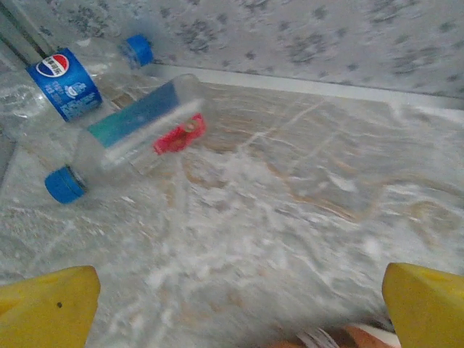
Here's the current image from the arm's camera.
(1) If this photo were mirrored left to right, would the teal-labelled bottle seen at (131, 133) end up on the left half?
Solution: no
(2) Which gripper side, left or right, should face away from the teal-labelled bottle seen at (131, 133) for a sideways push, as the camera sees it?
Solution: right
